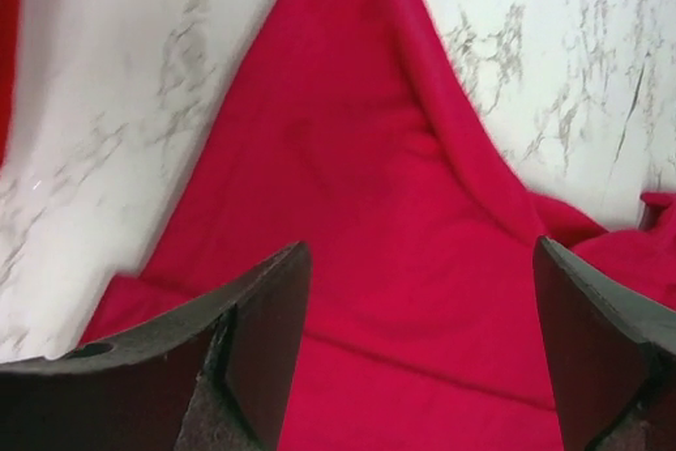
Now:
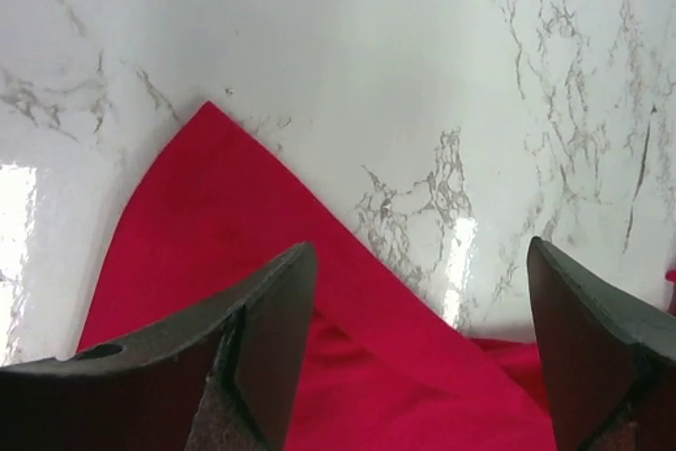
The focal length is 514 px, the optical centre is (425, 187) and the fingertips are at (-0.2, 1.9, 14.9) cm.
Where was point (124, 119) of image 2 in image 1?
out of view
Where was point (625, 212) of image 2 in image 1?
[620, 128]
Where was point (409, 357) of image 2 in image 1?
[469, 169]
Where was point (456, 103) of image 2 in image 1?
out of view
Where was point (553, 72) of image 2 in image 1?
out of view
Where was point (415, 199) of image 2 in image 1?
[487, 48]
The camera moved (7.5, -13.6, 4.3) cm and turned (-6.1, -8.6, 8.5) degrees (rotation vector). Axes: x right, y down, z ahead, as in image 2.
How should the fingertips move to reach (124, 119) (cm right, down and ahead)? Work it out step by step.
Match in image 1: out of view, so can't triangulate
Estimated depth ≈ 19.3 cm
Right of the camera ≈ -11.5 cm
Down from the camera ≈ -2.6 cm
From the fingertips = (right, down, depth) - fingertips = (-11.5, -2.6, 19.3) - (-0.2, 1.9, 14.9) = (-11.3, -4.5, 4.4) cm
Between the fingers? no
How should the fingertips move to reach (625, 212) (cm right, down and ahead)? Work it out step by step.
Match in image 1: (620, 128)
Lens distortion: small
With the camera's turn undone = (620, 128) rotated by (6.1, 8.6, -8.5) degrees = (703, 28)
Parallax in y = 28 - 212 = -184 px
Pixels from centre = 28 - 187 = -159 px
Depth = (focal length * move down - pixels from centre * move ahead) / parallax = (514 * (-13.6) - (-159) * 4.3) / (-184) = (-6990.4 - (-683.7)) / (-184) = -6306.7 / (-184) = 34.3 cm
Right of the camera ≈ 13.5 cm
Down from the camera ≈ 1.7 cm
From the fingertips = (right, down, depth) - fingertips = (13.5, 1.7, 34.3) - (-0.2, 1.9, 14.9) = (13.7, -0.2, 19.4) cm
Between the fingers? no
